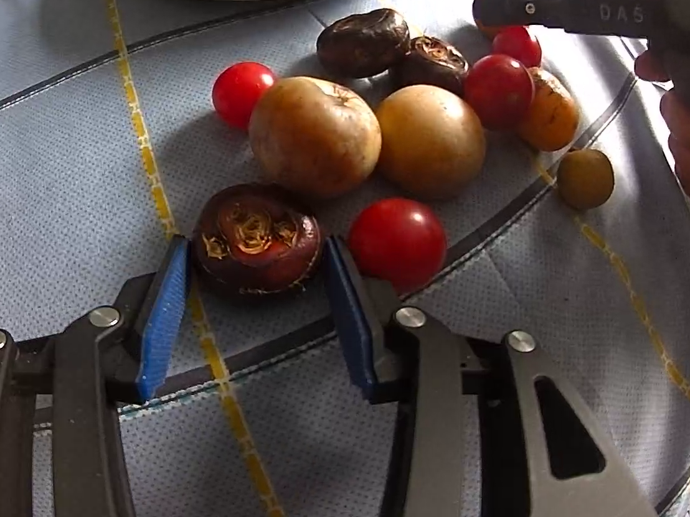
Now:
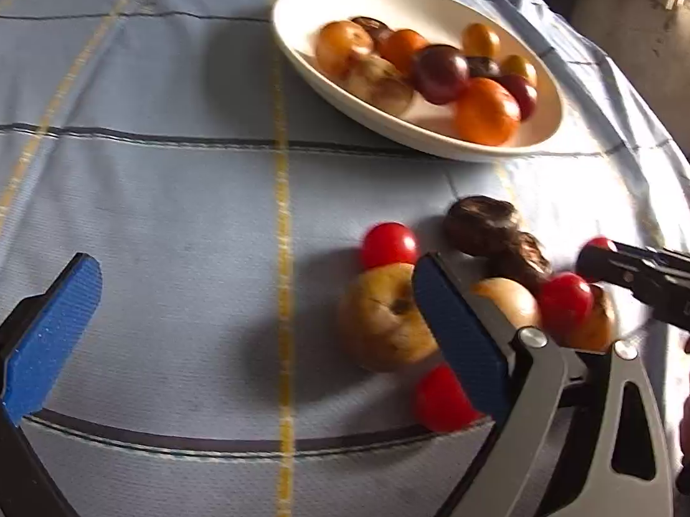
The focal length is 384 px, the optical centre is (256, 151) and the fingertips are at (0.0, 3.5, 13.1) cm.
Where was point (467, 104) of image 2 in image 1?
out of view
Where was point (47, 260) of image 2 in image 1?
out of view
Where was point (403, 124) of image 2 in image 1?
out of view
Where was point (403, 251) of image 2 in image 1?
[260, 87]
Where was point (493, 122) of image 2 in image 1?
out of view
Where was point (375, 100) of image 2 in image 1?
out of view
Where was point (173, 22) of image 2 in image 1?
out of view
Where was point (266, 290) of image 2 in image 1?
[136, 198]
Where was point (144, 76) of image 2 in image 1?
out of view
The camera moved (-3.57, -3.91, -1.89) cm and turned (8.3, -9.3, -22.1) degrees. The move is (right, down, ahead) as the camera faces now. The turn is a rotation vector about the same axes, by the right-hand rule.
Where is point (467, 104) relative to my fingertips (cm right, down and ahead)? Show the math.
Match in image 1: out of view, so can't triangulate
Estimated depth ≈ 21.6 cm
Right of the camera ≈ 13.4 cm
Down from the camera ≈ -3.0 cm
From the fingertips = (right, down, depth) − fingertips = (13.4, -3.0, 21.6) − (0.0, 3.5, 13.1) = (13.4, -6.5, 8.5) cm
Would closing now pinch that exact spot? no
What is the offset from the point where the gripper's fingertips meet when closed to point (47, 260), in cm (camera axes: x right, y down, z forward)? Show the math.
Match in image 1: out of view, so can't triangulate
Estimated depth ≈ 16.6 cm
Right of the camera ≈ -10.5 cm
Down from the camera ≈ 5.5 cm
From the fingertips = (right, down, depth) − fingertips = (-10.5, 5.5, 16.6) − (0.0, 3.5, 13.1) = (-10.5, 2.0, 3.5) cm
Would closing now pinch that exact spot? no
